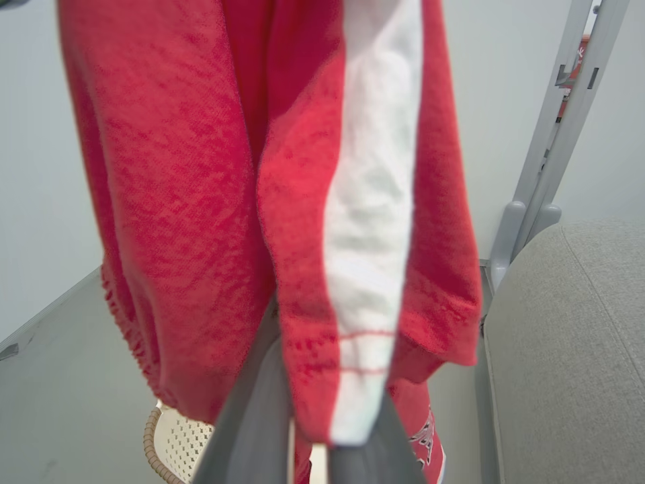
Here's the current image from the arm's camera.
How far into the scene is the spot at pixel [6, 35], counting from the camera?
From where the picture was taken, the spot at pixel [6, 35] is about 49.8 cm away.
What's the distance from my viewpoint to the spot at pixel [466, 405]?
From the viewpoint of this photo, the spot at pixel [466, 405] is 57.8 cm away.
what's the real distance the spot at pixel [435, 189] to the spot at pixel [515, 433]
Going straight from the spot at pixel [435, 189] to the spot at pixel [515, 433] covers 40.5 cm.
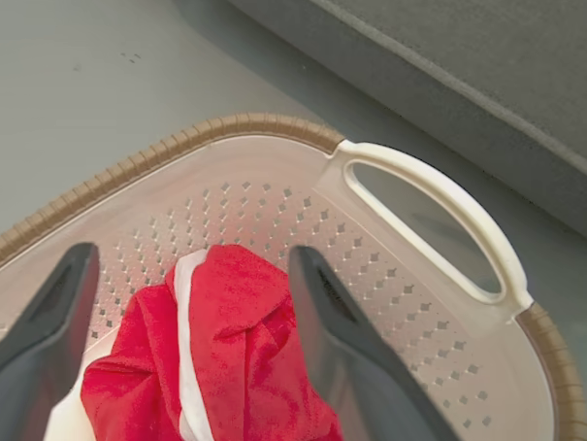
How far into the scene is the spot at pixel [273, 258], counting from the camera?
From where the picture was taken, the spot at pixel [273, 258] is about 32.2 cm away.
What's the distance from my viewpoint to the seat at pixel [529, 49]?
From the viewpoint of this photo, the seat at pixel [529, 49] is 30.6 cm away.
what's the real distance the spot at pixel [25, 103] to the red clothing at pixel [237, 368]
Going straight from the spot at pixel [25, 103] to the red clothing at pixel [237, 368] covers 33.1 cm.
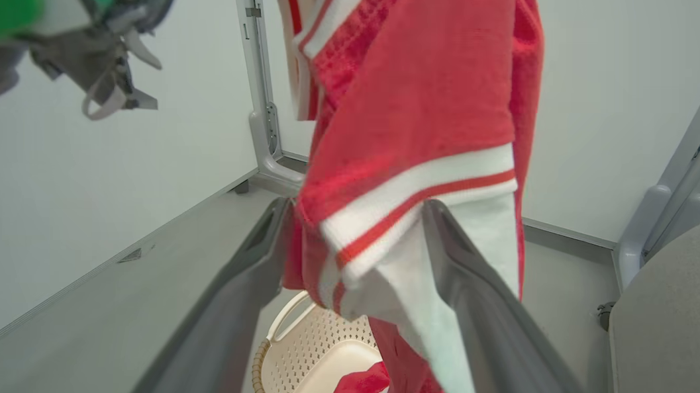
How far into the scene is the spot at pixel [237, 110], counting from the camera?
From where the picture was taken, the spot at pixel [237, 110] is about 81.1 cm away.
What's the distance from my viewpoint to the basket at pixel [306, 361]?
From the viewpoint of this photo, the basket at pixel [306, 361] is 52.2 cm away.
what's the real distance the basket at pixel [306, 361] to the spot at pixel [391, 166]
Going straight from the basket at pixel [306, 361] to the spot at pixel [391, 166] covers 49.6 cm.
